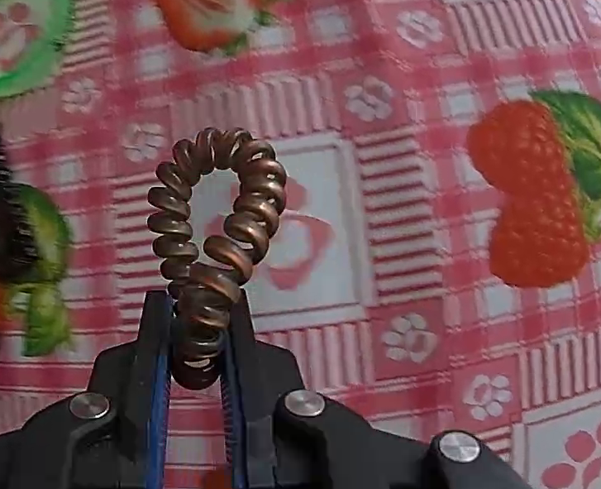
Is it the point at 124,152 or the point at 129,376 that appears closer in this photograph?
the point at 129,376

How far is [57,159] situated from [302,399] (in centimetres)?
18.0

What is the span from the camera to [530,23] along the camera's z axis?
0.198 meters

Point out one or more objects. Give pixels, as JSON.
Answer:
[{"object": "brown spiral hair coil", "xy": [217, 223]}]

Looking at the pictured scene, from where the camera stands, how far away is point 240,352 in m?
0.095

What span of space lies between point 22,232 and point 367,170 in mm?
150

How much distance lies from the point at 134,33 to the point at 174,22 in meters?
0.020

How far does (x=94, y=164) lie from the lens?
20.7 centimetres

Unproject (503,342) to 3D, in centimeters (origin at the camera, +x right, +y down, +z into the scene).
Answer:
(8.0, 3.9, 18.7)

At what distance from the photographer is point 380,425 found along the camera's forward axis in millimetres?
187

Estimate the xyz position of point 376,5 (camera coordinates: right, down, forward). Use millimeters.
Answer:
(37, -101, 203)

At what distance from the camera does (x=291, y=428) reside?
0.077 meters

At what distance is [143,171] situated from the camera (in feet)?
0.672

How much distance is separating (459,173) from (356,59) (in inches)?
2.47

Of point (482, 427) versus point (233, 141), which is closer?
point (233, 141)

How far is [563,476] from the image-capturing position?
0.179 m

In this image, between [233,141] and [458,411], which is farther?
[458,411]

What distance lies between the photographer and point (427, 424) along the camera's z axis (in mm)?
186
